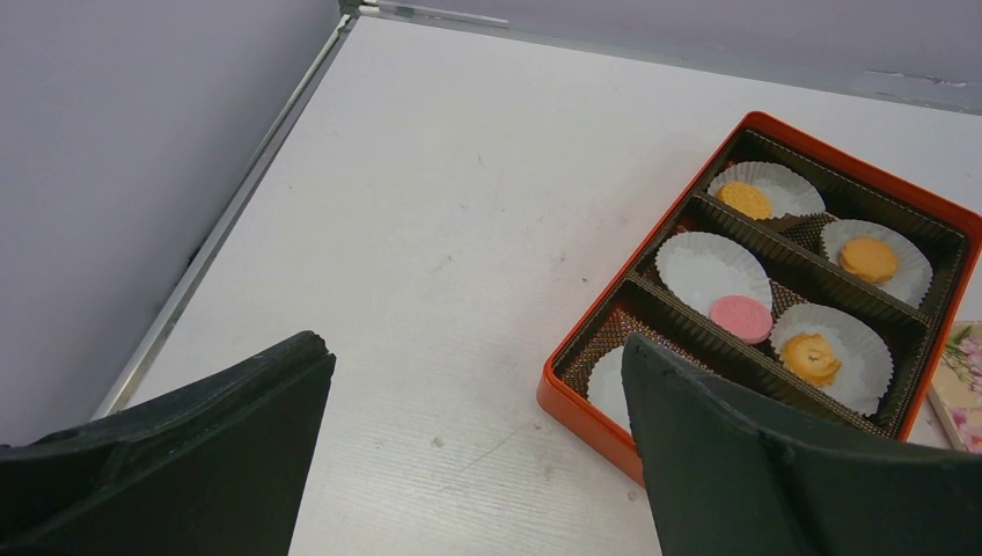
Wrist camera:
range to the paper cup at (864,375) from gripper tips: 359 mm
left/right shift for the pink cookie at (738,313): right 197 mm
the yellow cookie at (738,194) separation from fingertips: 386 mm
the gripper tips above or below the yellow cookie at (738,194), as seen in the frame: below
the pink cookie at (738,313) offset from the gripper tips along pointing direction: 148 mm
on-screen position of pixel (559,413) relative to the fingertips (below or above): below
